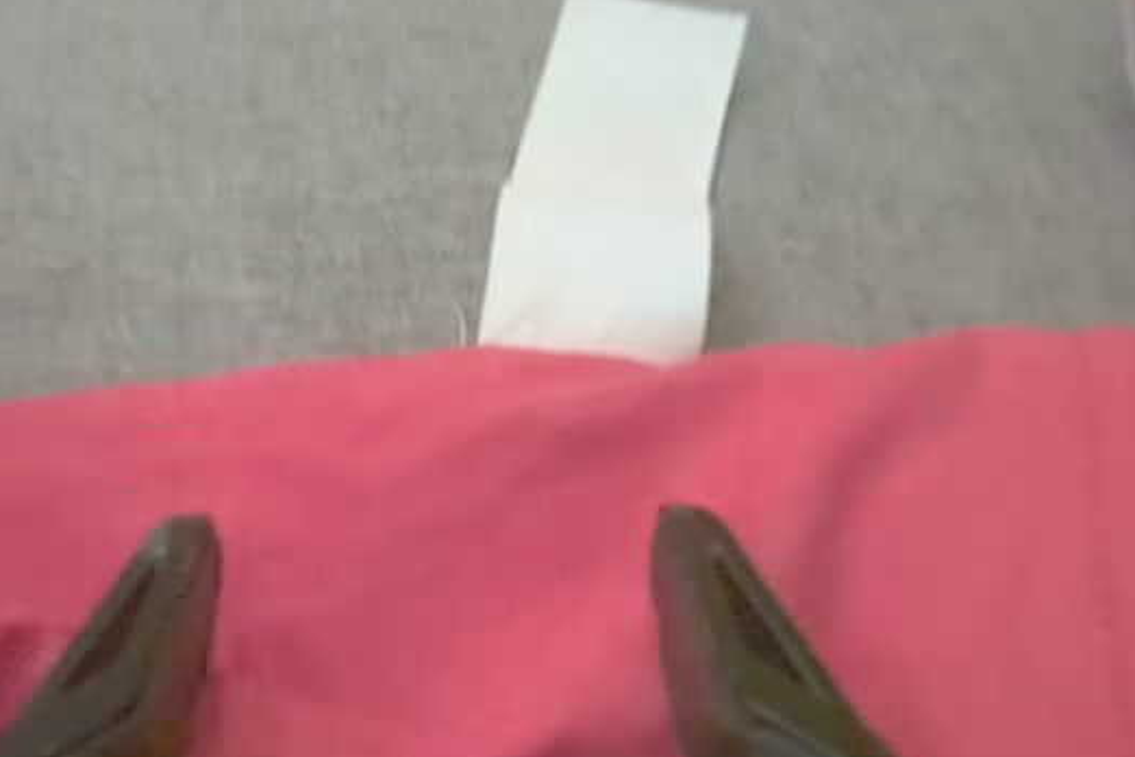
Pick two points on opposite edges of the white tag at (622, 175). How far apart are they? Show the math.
Actual size ≈ 2.6 cm
Opposite edges: (514, 161), (708, 187)
Size in the image = √((708 − 514)² + (187 − 161)²) = 196 px
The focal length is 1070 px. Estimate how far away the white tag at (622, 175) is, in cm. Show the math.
Distance = focal length × actual size ÷ size in the image = 1070 × 2.6 ÷ 196 = 14.2 cm
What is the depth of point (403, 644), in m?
0.11
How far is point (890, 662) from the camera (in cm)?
10.4
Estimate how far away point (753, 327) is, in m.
0.13
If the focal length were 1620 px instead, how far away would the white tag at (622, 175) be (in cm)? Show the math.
Distance = focal length × actual size ÷ size in the image = 1620 × 2.6 ÷ 196 = 21.5 cm
